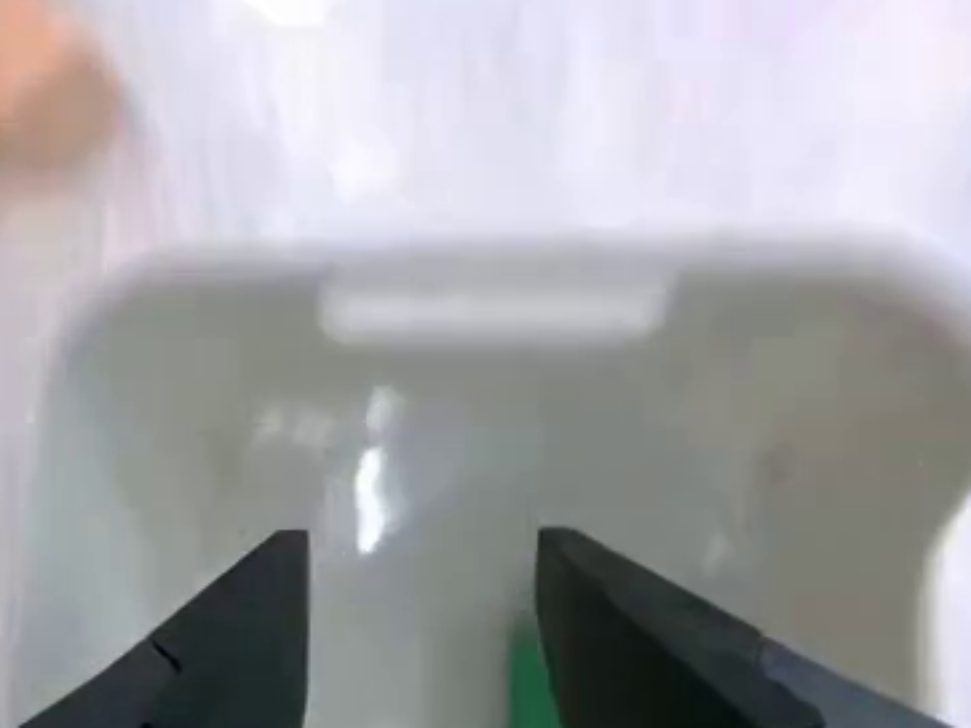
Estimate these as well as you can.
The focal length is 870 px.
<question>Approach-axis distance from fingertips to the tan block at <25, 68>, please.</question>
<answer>4.8 in</answer>
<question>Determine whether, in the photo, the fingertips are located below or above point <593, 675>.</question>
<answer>above</answer>
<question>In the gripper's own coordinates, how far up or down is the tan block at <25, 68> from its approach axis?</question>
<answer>2.5 in up</answer>
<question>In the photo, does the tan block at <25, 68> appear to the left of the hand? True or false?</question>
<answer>true</answer>
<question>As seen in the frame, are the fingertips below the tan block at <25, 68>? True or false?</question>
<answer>true</answer>
